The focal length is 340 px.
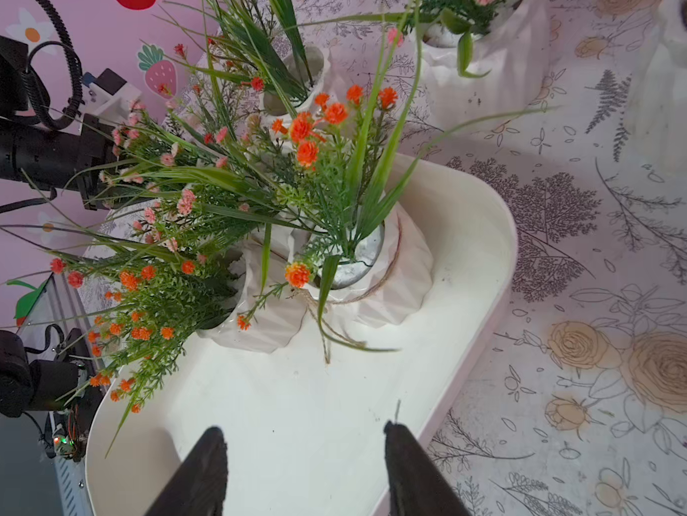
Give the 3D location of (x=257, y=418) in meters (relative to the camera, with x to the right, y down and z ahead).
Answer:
(-0.083, 0.142, 0.311)

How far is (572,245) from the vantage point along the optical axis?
24.7 cm

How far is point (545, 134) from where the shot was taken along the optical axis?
0.915ft

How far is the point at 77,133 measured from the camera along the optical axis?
0.300 m

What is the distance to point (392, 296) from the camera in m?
0.235

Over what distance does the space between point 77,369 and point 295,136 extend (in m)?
0.499

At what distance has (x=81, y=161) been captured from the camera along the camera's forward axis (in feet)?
0.941

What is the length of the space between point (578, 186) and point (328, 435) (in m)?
0.254

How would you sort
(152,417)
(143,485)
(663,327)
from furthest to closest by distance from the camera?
(152,417) > (143,485) > (663,327)

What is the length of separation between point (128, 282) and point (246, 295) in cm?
8.4

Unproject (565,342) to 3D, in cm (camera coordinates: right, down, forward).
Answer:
(13.7, 5.0, 23.1)

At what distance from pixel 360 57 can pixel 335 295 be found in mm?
307

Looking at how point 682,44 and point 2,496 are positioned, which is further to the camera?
point 2,496

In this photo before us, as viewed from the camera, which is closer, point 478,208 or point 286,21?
point 478,208

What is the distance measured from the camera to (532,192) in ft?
0.884

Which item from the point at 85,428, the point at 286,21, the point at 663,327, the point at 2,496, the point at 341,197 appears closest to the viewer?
the point at 341,197

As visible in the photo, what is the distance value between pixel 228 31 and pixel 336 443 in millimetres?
331

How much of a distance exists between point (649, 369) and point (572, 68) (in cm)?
21.0

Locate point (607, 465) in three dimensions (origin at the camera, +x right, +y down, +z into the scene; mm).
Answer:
(144, 107, 205)

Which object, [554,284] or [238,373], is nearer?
[554,284]

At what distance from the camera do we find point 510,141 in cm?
29.0

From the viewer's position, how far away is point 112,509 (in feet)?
0.910

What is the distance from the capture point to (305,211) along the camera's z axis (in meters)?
0.198
